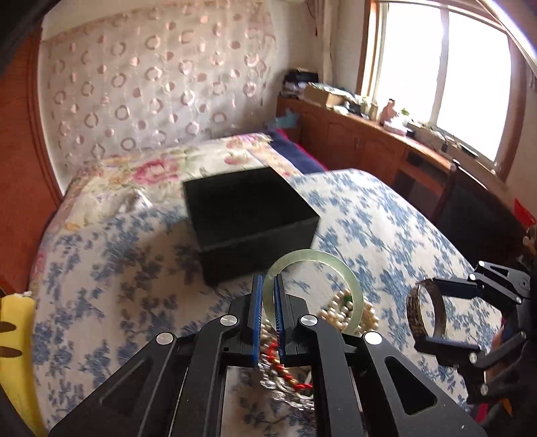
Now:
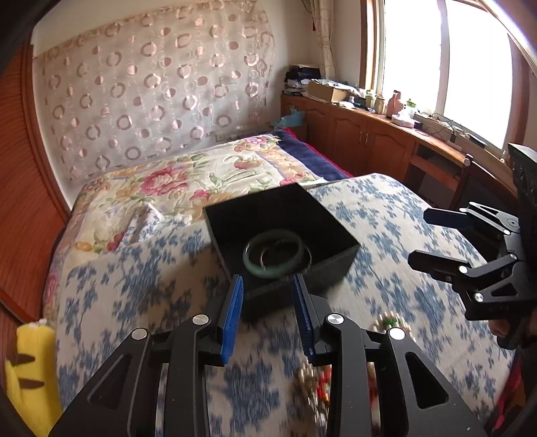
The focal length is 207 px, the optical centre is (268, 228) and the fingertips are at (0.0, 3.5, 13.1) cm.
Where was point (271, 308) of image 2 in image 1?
[231, 274]
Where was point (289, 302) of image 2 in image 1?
[250, 270]
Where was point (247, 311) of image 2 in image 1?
[209, 275]
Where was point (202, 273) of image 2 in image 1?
[175, 241]
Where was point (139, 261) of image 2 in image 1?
[121, 230]
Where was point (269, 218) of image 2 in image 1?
[242, 197]
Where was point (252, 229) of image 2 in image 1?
[225, 207]
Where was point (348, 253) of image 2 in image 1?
[307, 223]
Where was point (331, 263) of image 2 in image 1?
[288, 229]
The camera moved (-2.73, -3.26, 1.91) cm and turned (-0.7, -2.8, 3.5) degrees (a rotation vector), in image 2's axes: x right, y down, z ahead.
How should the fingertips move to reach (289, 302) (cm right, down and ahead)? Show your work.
Match in image 1: (250, 270)
Lens distortion: too large to triangulate
Depth by eye ≈ 19.2 cm
Right of the camera ≈ 2.1 cm
Down from the camera ≈ 7.2 cm
Offset = (right, down, depth) - fingertips = (2.1, 7.2, 19.2) - (0.0, 3.5, 13.1) = (2.1, 3.7, 6.1) cm
Would the fingertips close on that exact spot? no
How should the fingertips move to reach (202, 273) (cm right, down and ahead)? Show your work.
Match in image 1: (175, 241)
Lens distortion: small
Without the rotation = (175, 241) rotated by (0.7, 2.8, -3.5) degrees = (188, 243)
Parallax in y = 243 - 273 = -30 px
Pixels from centre = 243 - 228 = 15 px
Depth = (focal length * move down - pixels from centre * move ahead) / parallax = (207 * (-3.26) - 15 * 1.91) / (-30) = (-674.82 - 28.65) / (-30) = -703.47 / (-30) = 23.4 cm
Right of the camera ≈ -7.9 cm
Down from the camera ≈ 5.4 cm
Offset = (right, down, depth) - fingertips = (-7.9, 5.4, 23.4) - (0.0, 3.5, 13.1) = (-7.9, 1.9, 10.3) cm
Would the fingertips close on that exact spot? no
